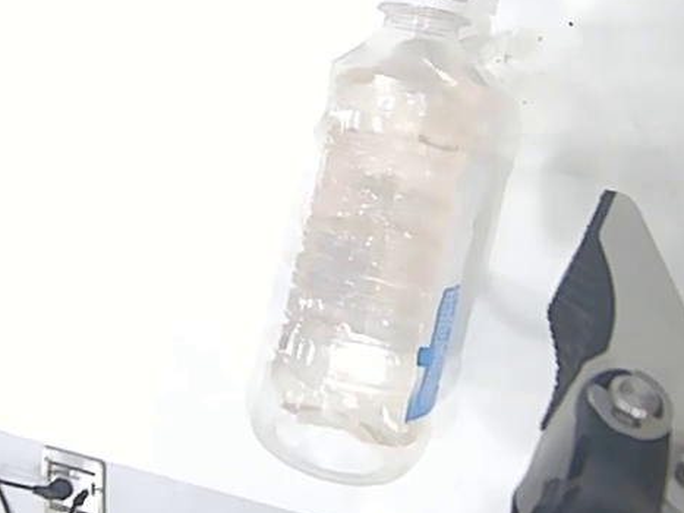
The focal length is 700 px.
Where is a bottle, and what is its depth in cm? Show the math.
Position in the image: (361, 352)
Edges: (310, 195), (475, 235)
Size in the image = √((475 − 310)² + (235 − 195)²) = 170 px
Real size ≈ 6.6 cm
Distance from the camera = focal length × real size ÷ size in the image = 700 × 6.6 ÷ 170 = 27.2 cm
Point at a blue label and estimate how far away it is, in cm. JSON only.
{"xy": [432, 352], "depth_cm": 23.7}
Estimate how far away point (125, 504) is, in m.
1.05
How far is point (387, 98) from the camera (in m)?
0.28
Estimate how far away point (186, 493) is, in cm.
100.7
